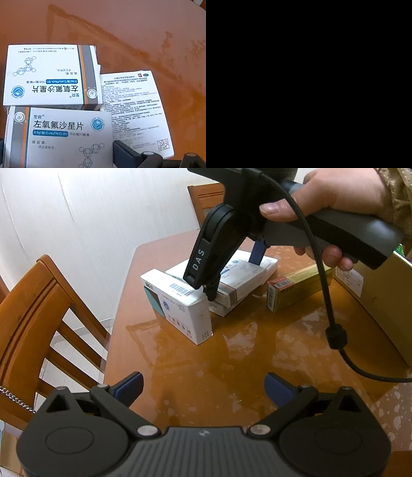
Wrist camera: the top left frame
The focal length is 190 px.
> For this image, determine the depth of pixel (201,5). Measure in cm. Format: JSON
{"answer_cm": 80.3}
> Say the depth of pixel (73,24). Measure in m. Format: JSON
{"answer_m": 0.251}
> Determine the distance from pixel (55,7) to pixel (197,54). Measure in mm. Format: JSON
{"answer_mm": 234}
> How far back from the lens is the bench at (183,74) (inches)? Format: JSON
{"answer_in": 10.3}
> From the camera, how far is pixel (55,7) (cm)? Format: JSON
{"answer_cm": 25.9}
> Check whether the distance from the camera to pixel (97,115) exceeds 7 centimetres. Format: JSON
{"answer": true}
